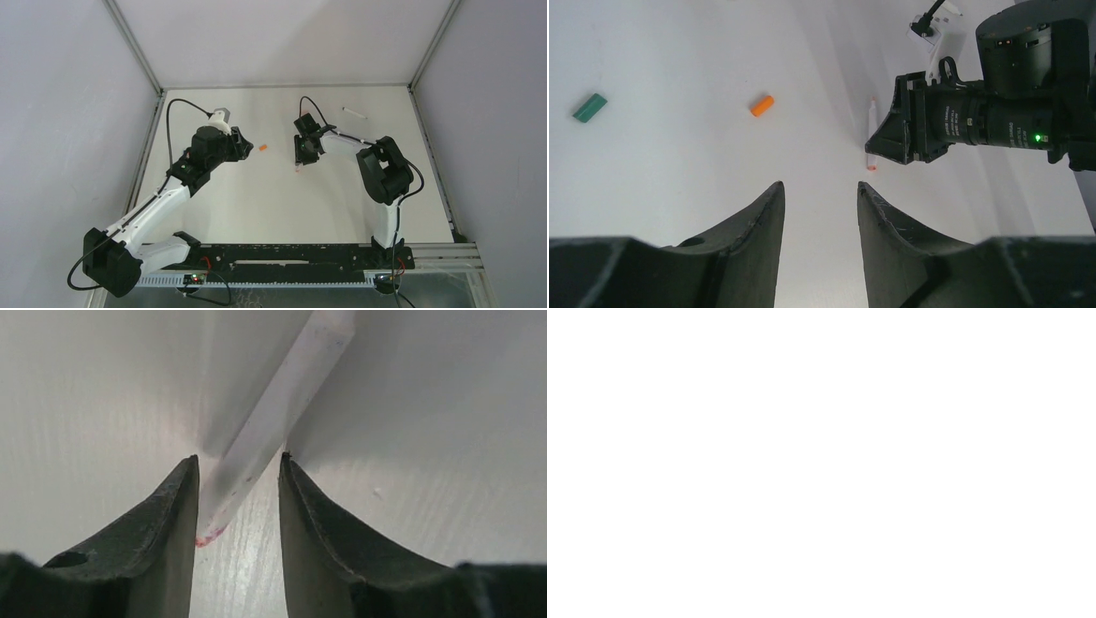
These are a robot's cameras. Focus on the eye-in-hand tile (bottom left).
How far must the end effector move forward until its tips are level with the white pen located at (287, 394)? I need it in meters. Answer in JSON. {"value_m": 0.013}
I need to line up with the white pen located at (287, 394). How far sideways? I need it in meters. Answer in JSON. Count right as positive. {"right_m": 0.015}
